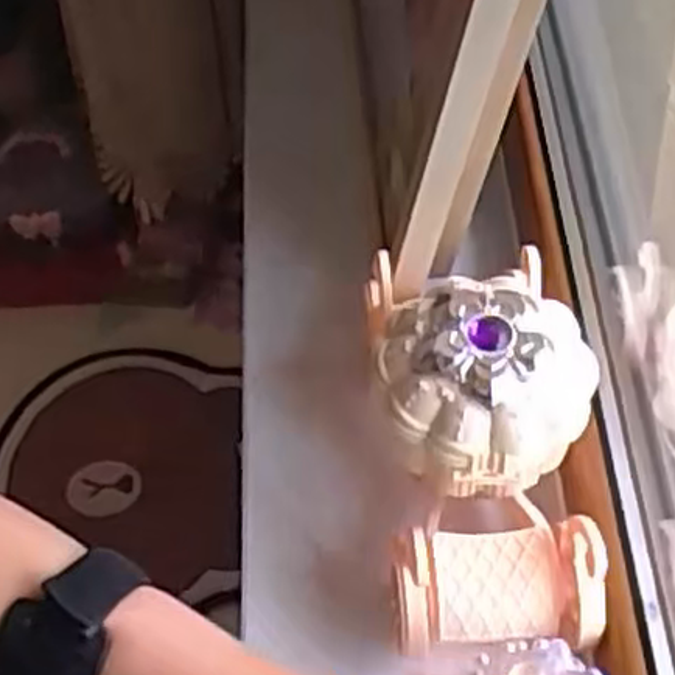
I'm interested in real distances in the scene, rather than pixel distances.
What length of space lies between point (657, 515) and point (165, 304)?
99.3cm

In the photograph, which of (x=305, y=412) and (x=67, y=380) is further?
(x=67, y=380)

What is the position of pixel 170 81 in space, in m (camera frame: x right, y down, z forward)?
(-0.207, -0.316, 1.297)

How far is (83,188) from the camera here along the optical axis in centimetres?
140.4

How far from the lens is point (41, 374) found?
4.911 feet

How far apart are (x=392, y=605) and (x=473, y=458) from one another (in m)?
0.126

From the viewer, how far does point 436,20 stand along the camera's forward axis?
664mm

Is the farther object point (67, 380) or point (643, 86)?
point (67, 380)

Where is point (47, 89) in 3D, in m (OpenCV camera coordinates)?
(-0.376, -0.321, 1.351)

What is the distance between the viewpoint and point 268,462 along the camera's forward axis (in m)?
0.686

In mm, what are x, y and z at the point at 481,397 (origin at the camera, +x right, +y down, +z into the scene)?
(71, 30, 534)

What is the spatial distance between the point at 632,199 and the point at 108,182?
752mm

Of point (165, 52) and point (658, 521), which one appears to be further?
point (165, 52)

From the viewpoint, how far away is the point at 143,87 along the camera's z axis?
4.300ft

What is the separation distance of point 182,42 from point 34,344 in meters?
0.508

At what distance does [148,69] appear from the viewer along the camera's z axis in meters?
1.298

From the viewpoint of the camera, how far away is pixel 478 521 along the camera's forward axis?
60.7 centimetres

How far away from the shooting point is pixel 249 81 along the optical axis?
4.148ft

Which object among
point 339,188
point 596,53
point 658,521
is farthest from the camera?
point 339,188

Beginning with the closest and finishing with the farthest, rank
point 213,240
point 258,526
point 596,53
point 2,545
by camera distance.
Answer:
point 2,545 → point 258,526 → point 596,53 → point 213,240

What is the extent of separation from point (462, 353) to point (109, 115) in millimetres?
928

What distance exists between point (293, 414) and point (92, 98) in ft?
2.579

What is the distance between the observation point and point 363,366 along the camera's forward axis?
0.695 metres
